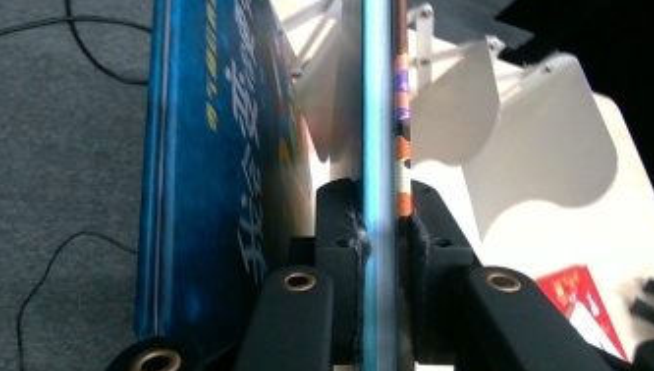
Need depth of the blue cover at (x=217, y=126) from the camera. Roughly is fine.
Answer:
5 in
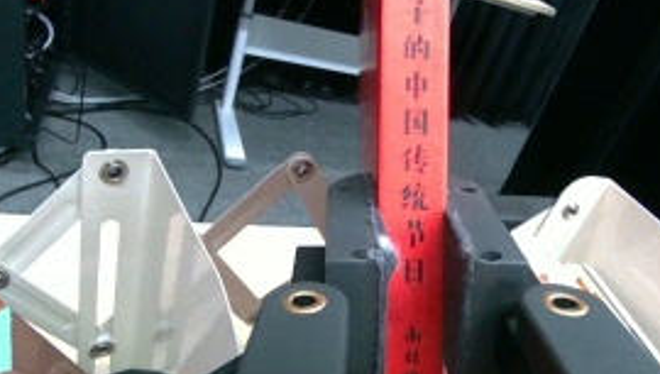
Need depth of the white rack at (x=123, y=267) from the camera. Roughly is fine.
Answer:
8 in
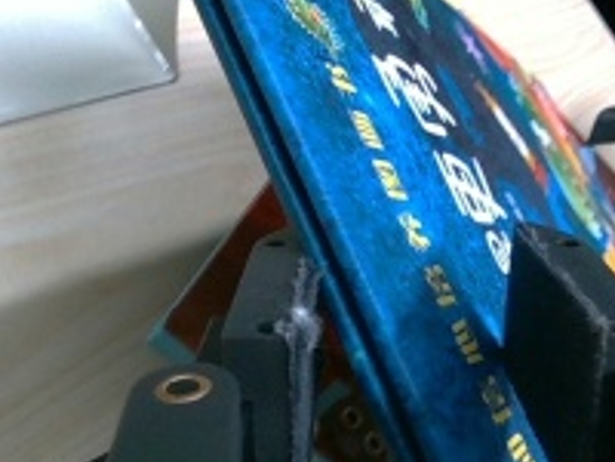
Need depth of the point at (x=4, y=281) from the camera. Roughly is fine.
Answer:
7 in
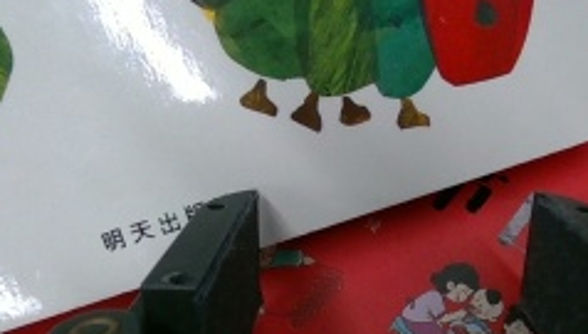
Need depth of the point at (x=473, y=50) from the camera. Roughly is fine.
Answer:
4 in
